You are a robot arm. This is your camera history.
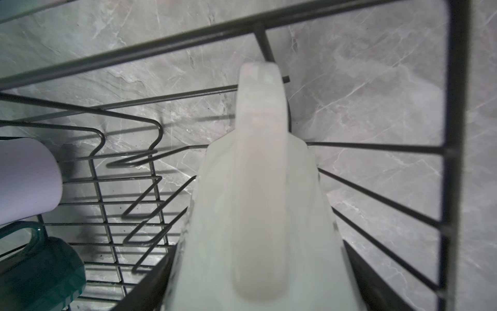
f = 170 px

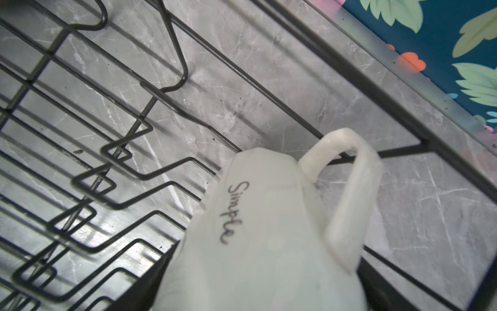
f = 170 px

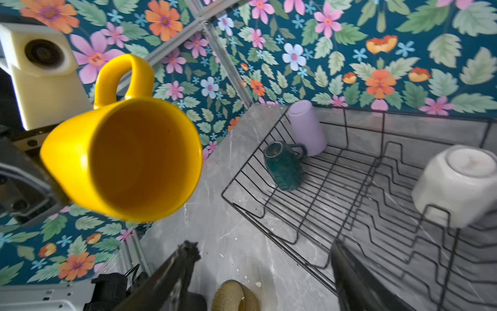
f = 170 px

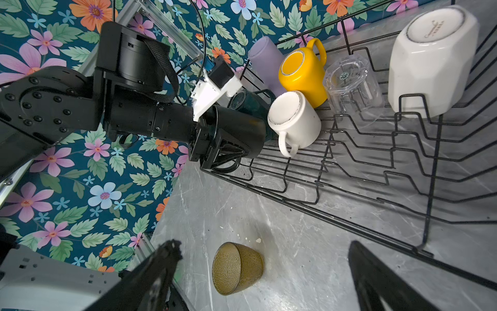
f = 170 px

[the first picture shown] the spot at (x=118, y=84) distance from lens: 195 millimeters
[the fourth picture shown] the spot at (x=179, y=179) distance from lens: 693 millimeters
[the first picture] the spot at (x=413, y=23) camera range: 145 millimeters
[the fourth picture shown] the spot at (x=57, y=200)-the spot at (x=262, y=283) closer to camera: The spot at (x=262, y=283)
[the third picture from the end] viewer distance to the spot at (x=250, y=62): 170 millimeters
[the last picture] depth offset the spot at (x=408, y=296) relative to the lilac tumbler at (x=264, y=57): -313 millimeters
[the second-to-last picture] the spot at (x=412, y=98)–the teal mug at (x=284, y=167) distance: 383 millimeters
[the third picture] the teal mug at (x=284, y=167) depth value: 404 millimeters
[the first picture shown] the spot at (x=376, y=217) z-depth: 176 millimeters
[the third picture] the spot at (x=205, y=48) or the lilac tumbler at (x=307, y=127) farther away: The spot at (x=205, y=48)
